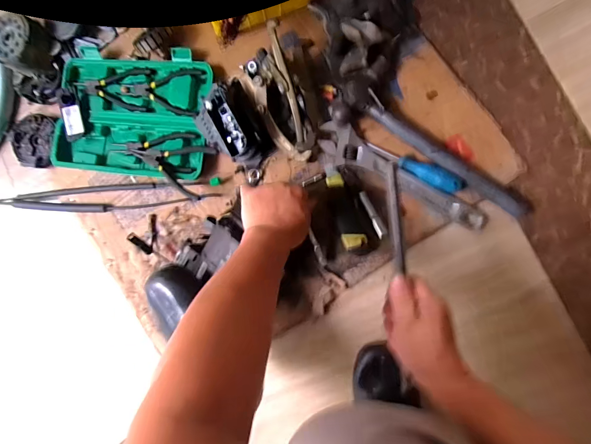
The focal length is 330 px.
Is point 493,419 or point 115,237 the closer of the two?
point 493,419

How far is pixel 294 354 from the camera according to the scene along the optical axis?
1.923 ft

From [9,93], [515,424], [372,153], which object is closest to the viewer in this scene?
[515,424]

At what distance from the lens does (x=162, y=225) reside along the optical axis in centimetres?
59.8

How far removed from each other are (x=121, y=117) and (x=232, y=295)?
1.637 ft

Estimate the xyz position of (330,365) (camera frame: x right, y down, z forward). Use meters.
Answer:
(0.056, 0.246, 0.580)

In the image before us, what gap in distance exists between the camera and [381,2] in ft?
1.830

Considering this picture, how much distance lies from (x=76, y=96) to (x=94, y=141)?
9.1 centimetres

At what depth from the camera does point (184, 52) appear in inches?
22.54

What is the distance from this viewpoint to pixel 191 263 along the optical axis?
495mm

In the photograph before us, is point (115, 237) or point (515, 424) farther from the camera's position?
point (115, 237)

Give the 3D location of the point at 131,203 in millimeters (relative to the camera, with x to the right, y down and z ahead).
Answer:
(-317, -35, 606)

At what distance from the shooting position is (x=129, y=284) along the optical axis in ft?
1.959

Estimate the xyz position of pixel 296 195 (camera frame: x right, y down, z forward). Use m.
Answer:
(-0.001, -0.034, 0.433)

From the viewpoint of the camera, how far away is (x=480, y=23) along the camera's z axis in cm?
58.4

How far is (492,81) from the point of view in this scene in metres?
0.583

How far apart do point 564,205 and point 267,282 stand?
510 mm

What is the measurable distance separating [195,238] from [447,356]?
16.97 inches

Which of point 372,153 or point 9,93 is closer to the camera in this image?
point 372,153

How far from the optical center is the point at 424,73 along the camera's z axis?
1.893 feet

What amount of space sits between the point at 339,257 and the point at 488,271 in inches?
9.29

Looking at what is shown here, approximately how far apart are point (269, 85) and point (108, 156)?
33.0cm

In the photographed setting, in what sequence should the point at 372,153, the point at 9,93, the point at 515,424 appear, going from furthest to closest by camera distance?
the point at 9,93
the point at 372,153
the point at 515,424
